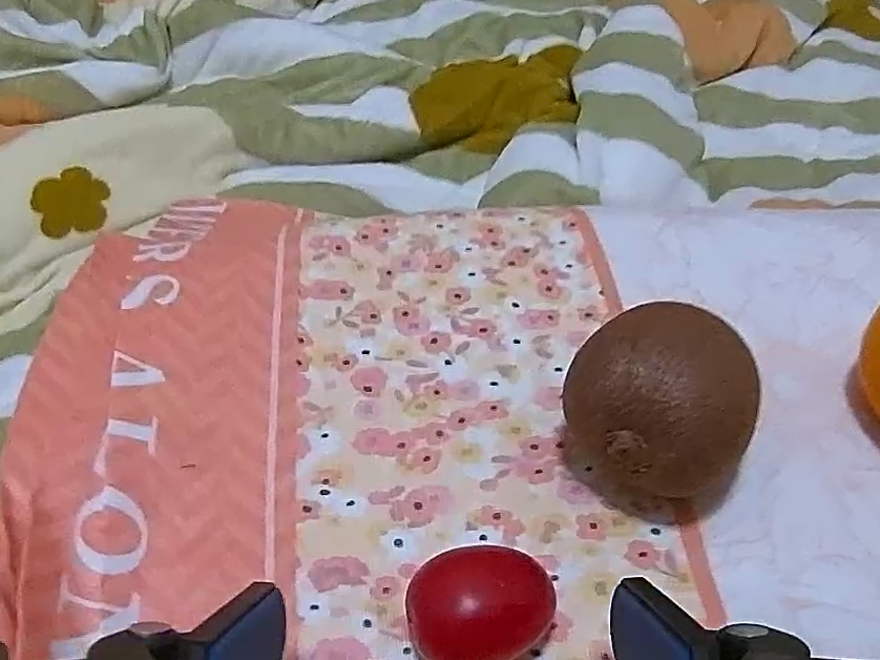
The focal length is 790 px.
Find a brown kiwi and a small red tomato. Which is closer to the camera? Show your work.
Brown kiwi: pixel (662, 399), depth ≈ 19.4 cm
Small red tomato: pixel (480, 610), depth ≈ 17.1 cm
Compare the depths: 17.1 < 19.4
Answer: small red tomato
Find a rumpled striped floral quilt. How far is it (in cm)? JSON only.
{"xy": [294, 45], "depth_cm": 71.2}
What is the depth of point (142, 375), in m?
0.226
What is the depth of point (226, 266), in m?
0.263
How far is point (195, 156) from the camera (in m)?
0.598
